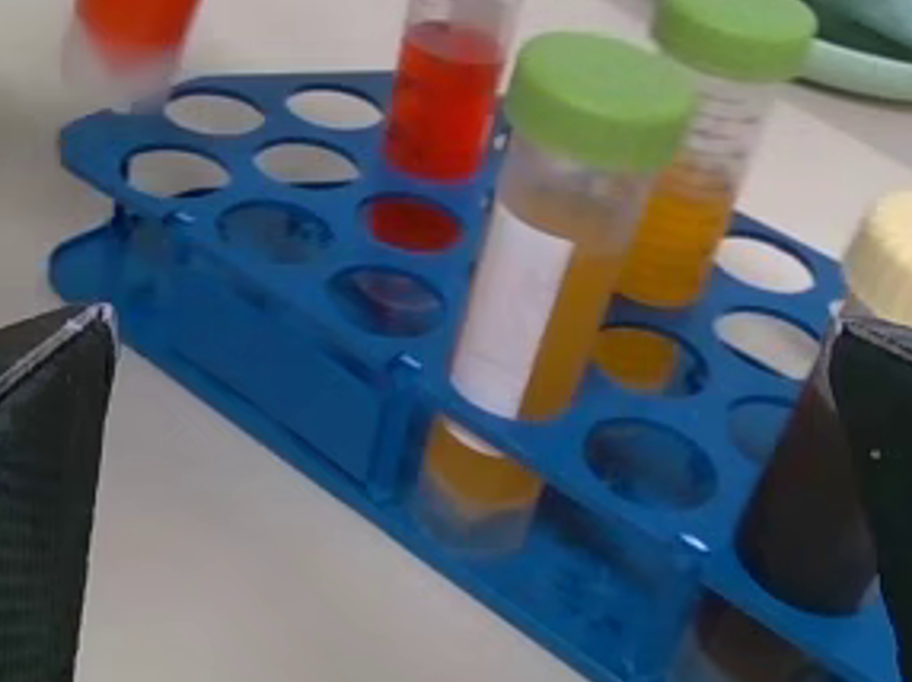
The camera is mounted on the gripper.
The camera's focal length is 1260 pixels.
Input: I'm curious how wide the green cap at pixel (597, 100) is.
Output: 0.032 metres
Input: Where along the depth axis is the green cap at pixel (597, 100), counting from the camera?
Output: 0.219 metres
